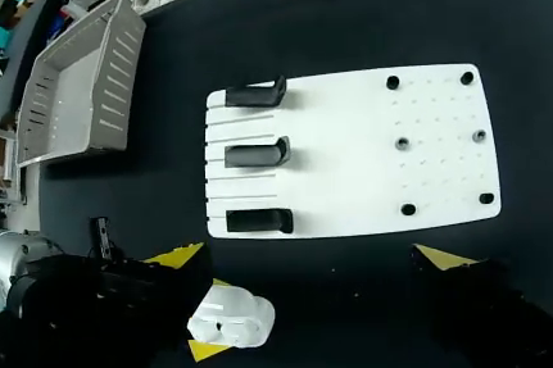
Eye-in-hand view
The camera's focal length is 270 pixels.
So which is further, the plate seen at (344, 110) or the case seen at (231, 317)?
Answer: Of the plate seen at (344, 110) and the case seen at (231, 317), the one with the larger depth is the plate.
Could you tell me whether the plate seen at (344, 110) would fit into a gap 3 inches wide?
Answer: no
